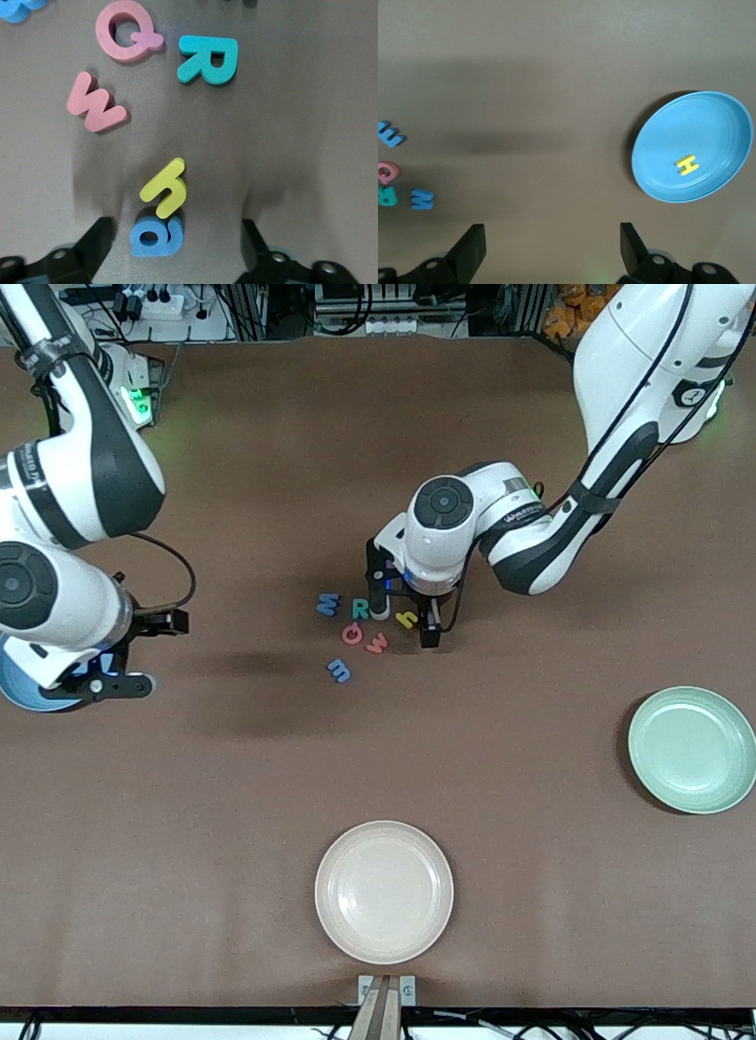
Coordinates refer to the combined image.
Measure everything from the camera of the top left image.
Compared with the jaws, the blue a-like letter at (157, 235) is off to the left.
